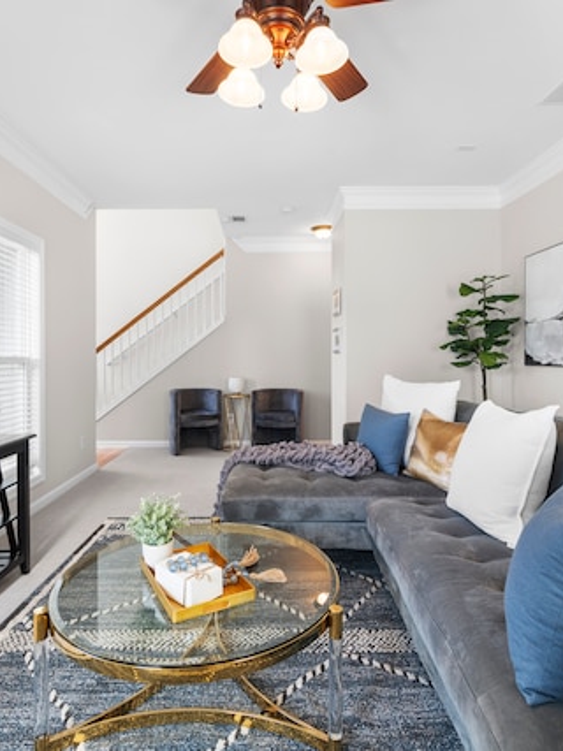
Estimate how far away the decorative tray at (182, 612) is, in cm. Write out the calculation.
Edge pixels: (161, 609), (249, 580)
Real size ~ 26.8 cm
Size in pixels = sqrt((249 - 161)**2 + (609 - 580)**2) = 93 px
Focal length ~ 490 px
Distance = focal length * real size / size in pixels = 490 * 26.8 / 93 = 141.2 cm
